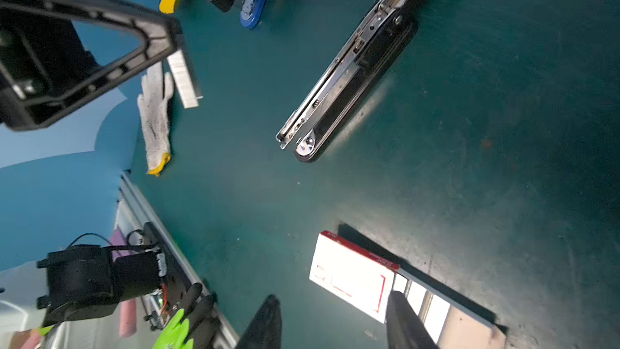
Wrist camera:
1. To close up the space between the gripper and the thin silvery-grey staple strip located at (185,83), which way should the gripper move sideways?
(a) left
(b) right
a
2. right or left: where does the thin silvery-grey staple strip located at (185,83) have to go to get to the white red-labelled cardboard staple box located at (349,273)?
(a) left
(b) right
b
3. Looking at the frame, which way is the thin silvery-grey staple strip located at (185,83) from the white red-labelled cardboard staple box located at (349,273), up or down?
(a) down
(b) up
b
